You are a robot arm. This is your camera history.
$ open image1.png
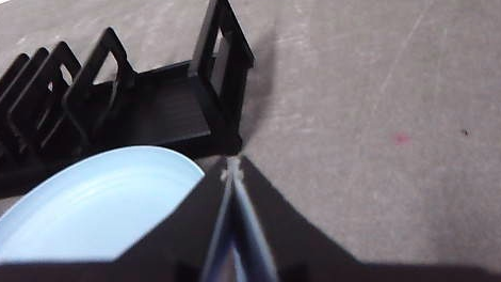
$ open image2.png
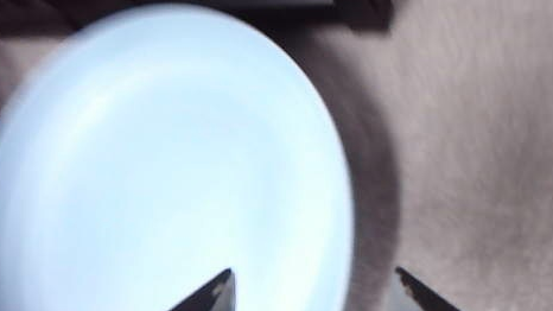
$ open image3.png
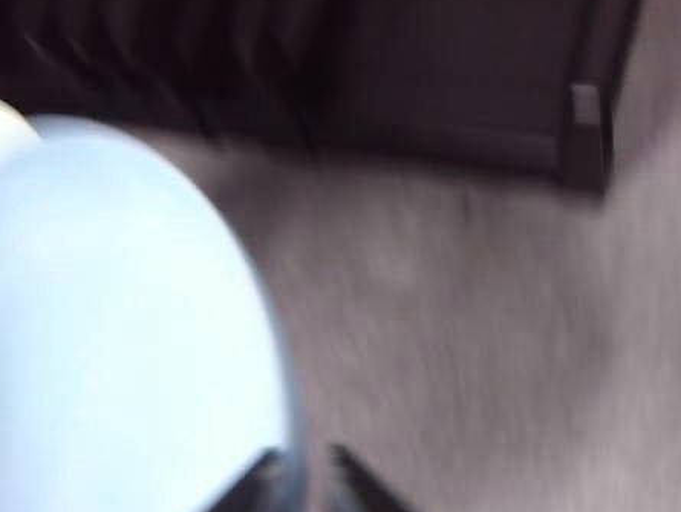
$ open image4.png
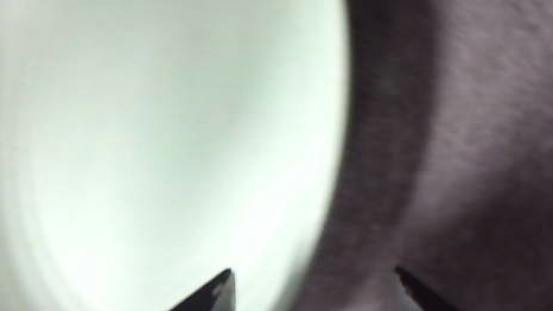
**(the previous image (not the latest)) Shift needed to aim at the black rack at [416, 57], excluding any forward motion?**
To center the black rack at [416, 57] on the tool axis, the gripper moves 4.6 cm to the right and 7.4 cm up.

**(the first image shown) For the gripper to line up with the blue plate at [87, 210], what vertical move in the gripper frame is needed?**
In the end effector frame, the vertical misalignment between the approach axis and the blue plate at [87, 210] is 13.3 cm down.

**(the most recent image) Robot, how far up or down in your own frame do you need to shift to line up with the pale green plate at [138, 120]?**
In the tool frame, the up-or-down offset from the tool line to the pale green plate at [138, 120] is 2.0 cm up.

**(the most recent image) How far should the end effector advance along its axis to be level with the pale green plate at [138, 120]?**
The gripper's remaining advance to be level with the pale green plate at [138, 120] is 8.3 cm.

